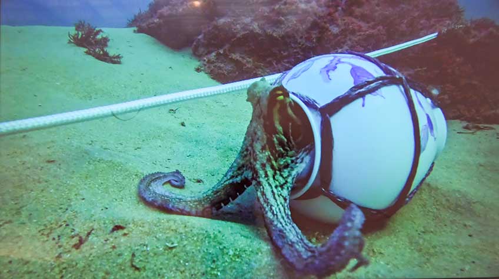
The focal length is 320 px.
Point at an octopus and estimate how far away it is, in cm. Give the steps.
Pixel: (270, 184)
Edge pixels: (235, 158), (366, 264)
Span in the image = √((366 - 235)² + (264 - 158)²) = 169 px
Physical span ≈ 18.1 cm
Depth = focal length × physical span / span in the image = 320 × 18.1 / 169 = 34.3 cm
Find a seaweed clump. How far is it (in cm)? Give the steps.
Pixel: (93, 42)
Edge pixels: (75, 28), (120, 63)
Span in the image = √((120 - 75)² + (63 - 28)²) = 57 px
Physical span ≈ 14.9 cm
Depth = focal length × physical span / span in the image = 320 × 14.9 / 57 = 83.6 cm
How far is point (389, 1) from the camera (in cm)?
60.0
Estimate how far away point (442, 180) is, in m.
0.520
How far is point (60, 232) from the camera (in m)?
0.313
